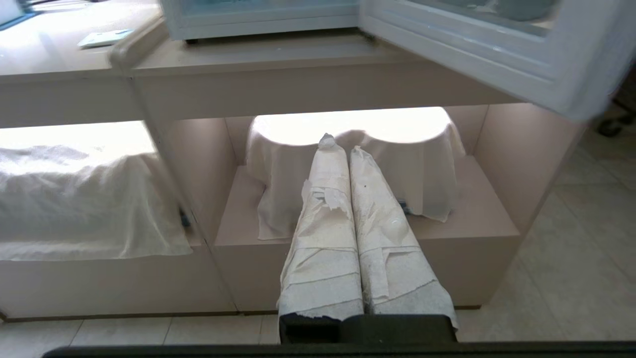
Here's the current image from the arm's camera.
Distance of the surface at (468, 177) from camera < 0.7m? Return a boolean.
False
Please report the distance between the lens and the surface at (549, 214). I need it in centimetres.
138.8cm.
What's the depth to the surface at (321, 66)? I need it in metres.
0.539m.
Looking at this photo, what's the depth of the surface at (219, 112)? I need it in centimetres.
59.8cm.
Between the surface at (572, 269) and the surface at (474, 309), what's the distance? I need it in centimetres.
44.0cm.
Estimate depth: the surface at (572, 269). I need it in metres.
1.209m.
